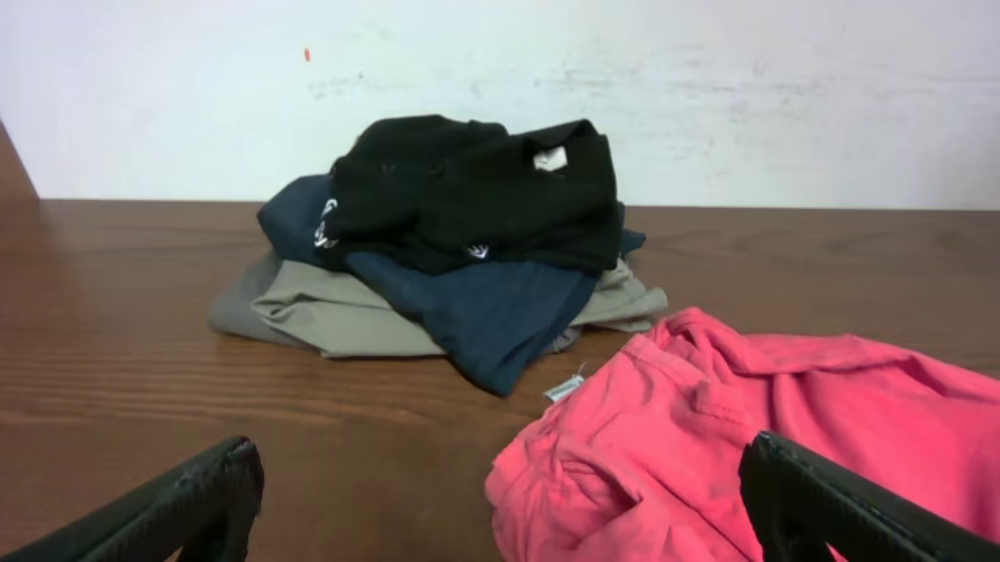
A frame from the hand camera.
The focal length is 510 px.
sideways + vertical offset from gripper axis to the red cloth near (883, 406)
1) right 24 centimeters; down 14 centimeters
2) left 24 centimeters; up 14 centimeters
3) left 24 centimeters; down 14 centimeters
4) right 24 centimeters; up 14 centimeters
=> 1
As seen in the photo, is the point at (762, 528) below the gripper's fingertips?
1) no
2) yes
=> 2
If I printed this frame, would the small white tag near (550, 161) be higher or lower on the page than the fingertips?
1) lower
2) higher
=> 2
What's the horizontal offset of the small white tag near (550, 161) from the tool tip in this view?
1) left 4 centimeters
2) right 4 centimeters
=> 2
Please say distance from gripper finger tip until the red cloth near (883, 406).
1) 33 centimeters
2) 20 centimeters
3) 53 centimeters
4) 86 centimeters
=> 1
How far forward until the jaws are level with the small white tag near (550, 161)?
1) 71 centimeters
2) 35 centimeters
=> 2
